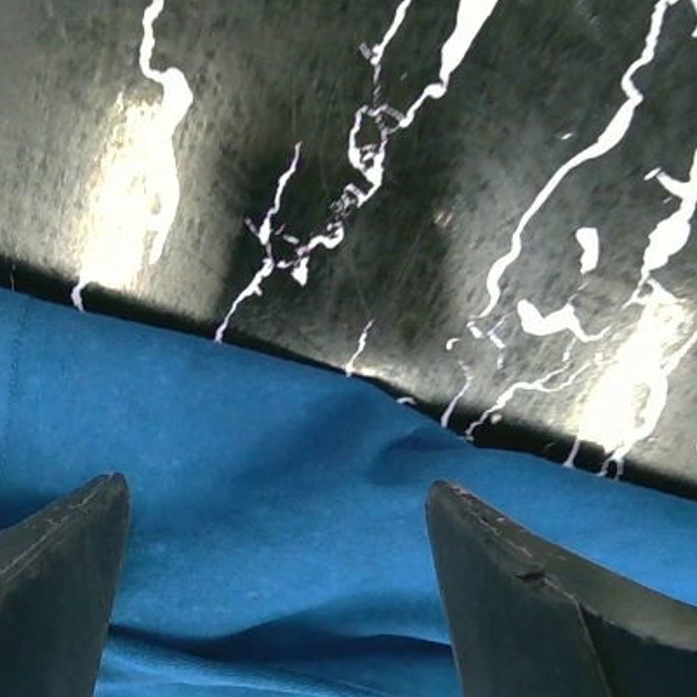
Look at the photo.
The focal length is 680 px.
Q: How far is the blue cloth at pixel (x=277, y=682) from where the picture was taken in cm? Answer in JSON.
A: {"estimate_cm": 19.8}
